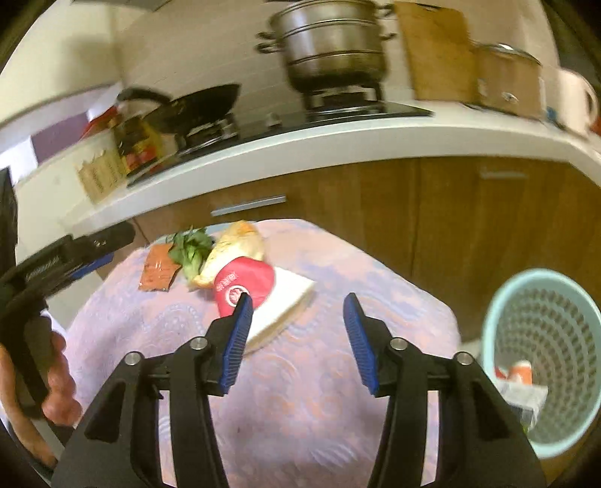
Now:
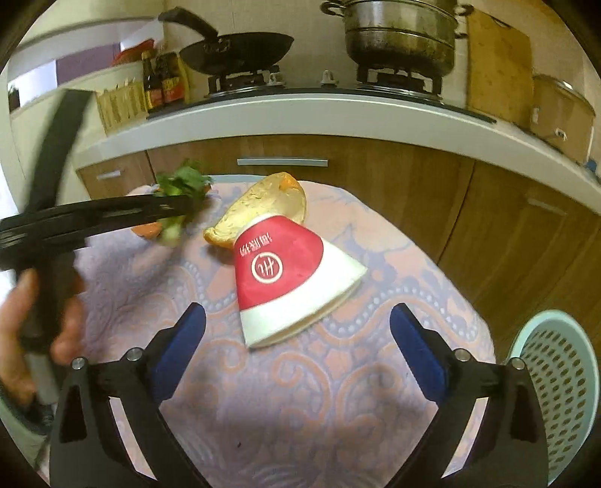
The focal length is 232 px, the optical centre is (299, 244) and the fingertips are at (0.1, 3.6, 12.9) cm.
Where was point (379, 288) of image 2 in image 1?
[330, 294]
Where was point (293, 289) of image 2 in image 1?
[257, 308]
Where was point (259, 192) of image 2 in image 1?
[228, 240]
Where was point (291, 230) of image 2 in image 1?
[251, 265]
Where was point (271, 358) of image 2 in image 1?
[253, 361]
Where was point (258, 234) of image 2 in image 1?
[227, 273]
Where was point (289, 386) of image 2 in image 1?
[268, 380]
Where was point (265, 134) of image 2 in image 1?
[228, 186]
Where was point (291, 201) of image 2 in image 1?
[251, 242]
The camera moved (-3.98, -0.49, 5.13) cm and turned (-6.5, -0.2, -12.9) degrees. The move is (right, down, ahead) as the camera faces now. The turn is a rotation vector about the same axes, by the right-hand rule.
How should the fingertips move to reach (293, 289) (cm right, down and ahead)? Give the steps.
Same point in image 1: (257, 308)
Lens distortion: small
Without the rotation = (257, 308) rotated by (6.5, 0.2, 12.9) degrees = (249, 270)
Disparity in x = 249 − 293 = -44 px
Pixels from centre = 249 − 299 = -50 px
Depth = (focal length × move right − pixels from centre × move ahead) ÷ disparity = (232 × (-3.98) − (-50) × 5.13) ÷ (-44) = (-923.36 − (-256.5)) ÷ (-44) = -666.86 ÷ (-44) = 15.2 cm
Right of the camera = (x − centre x) × depth ÷ focal length = (293 − 299) × 15.2 ÷ 232 = -0.4 cm
Down from the camera = (y − centre y) × depth ÷ focal length = (289 − 244) × 15.2 ÷ 232 = 2.9 cm
Offset = (right, down, depth) − fingertips = (-0.4, 2.9, 15.2) − (0.1, 3.6, 12.9) = (-0.5, -0.7, 2.3) cm
Between the fingers? no
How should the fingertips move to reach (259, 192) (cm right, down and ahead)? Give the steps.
Same point in image 1: (228, 240)
Lens distortion: too large to triangulate
Depth by eye ≈ 21.7 cm
Right of the camera ≈ -3.9 cm
Down from the camera ≈ -5.0 cm
Offset = (right, down, depth) − fingertips = (-3.9, -5.0, 21.7) − (0.1, 3.6, 12.9) = (-4.0, -8.6, 8.8) cm
Between the fingers? no
